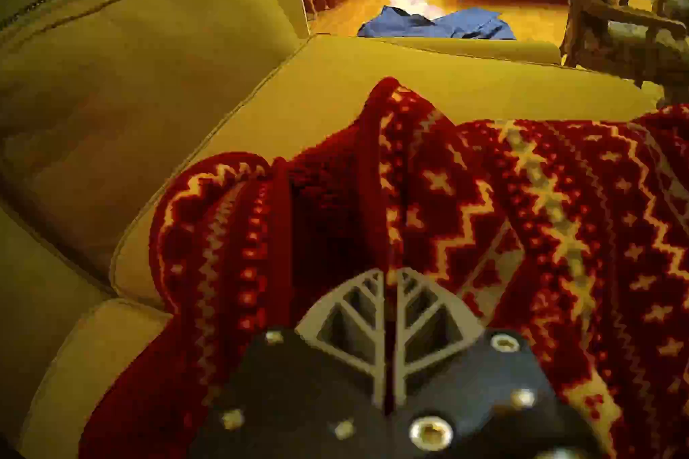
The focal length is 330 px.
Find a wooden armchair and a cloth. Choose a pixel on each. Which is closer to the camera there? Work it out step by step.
Wooden armchair: at (621, 40), depth ≈ 115.3 cm
Cloth: at (468, 24), depth ≈ 253.5 cm
Comparison: 115.3 < 253.5
Answer: wooden armchair
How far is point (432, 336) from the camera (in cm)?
9.0
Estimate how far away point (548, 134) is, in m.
0.179
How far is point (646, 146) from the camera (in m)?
0.174
